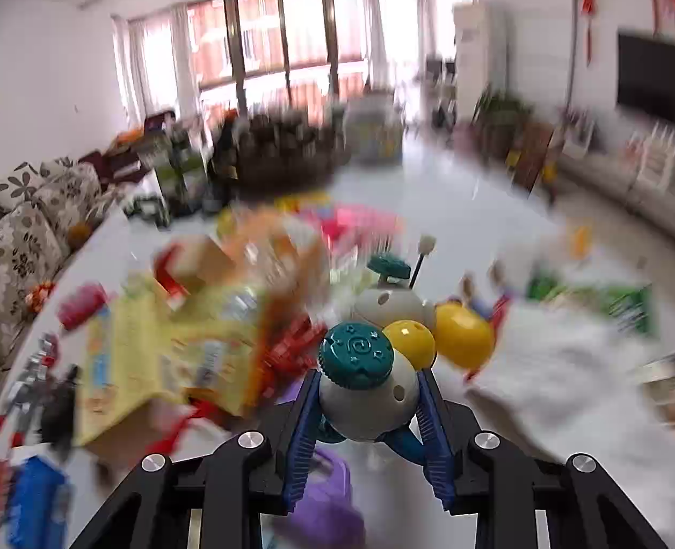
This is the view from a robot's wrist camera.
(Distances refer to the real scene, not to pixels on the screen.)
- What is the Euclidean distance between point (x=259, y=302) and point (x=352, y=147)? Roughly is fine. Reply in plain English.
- Around 465 mm, point to point.
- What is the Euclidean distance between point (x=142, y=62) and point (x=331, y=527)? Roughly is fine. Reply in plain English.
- Around 4550 mm, point to point.
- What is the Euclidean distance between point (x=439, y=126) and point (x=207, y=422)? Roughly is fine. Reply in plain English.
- Around 4169 mm, point to point.
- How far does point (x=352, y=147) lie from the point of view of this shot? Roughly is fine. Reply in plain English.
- Maybe 598 mm.
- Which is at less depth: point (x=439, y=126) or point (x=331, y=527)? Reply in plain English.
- Point (x=331, y=527) is in front.
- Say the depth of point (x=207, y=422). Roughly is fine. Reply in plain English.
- Looks like 164 mm.
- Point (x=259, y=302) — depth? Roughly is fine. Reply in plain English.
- Point (x=259, y=302) sits about 222 mm away.
